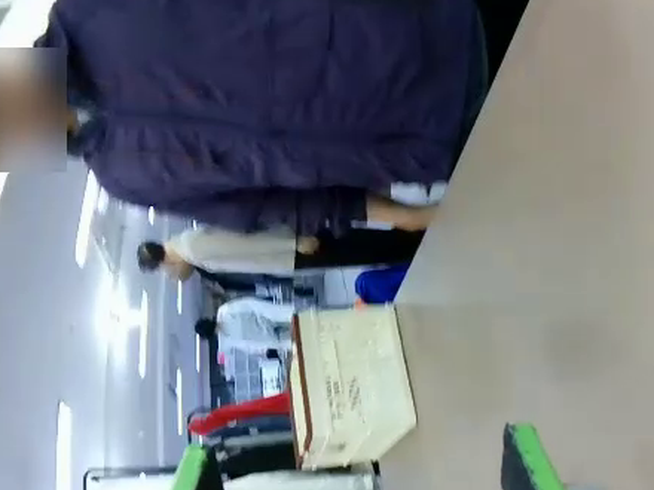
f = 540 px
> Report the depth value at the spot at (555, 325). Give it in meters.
0.495 m.
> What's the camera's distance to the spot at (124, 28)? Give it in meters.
0.642 m.
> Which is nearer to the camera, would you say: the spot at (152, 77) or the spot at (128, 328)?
The spot at (152, 77).
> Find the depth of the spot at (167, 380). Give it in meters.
5.976 m.
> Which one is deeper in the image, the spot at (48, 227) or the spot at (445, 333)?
The spot at (48, 227).
